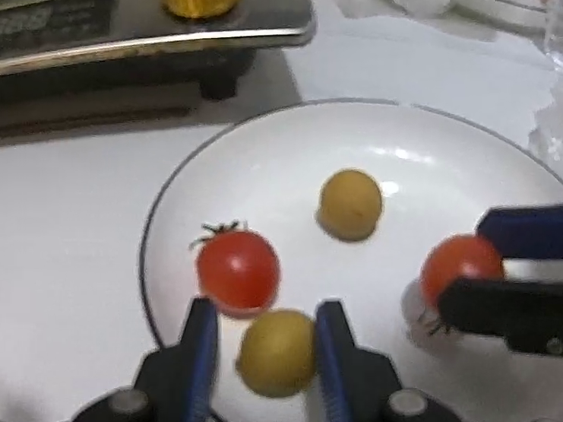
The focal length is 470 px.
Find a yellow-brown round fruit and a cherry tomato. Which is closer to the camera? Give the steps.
Yellow-brown round fruit: at (276, 361), depth ≈ 12.5 cm
Cherry tomato: at (238, 265), depth ≈ 14.7 cm
Depths: 12.5 < 14.7
Closer: yellow-brown round fruit
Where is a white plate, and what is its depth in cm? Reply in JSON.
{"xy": [441, 169], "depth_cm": 20.7}
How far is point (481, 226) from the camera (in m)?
0.142
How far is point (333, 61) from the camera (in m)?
0.329
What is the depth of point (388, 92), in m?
0.295
